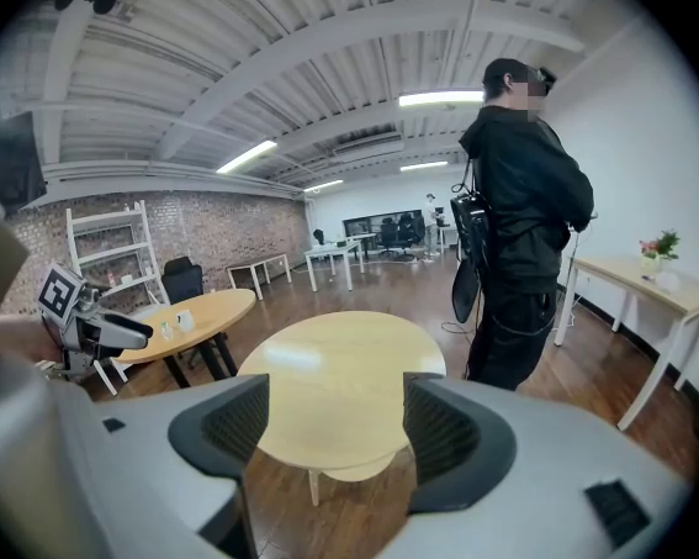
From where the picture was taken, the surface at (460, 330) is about 1.60 m away.
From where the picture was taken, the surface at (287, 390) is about 0.39 m away.
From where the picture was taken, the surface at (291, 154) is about 3.51 m away.
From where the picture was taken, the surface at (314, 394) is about 0.38 m away.
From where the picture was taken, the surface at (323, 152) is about 3.72 m away.
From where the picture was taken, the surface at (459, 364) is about 1.21 m away.
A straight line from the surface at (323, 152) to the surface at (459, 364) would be 4.51 m long.
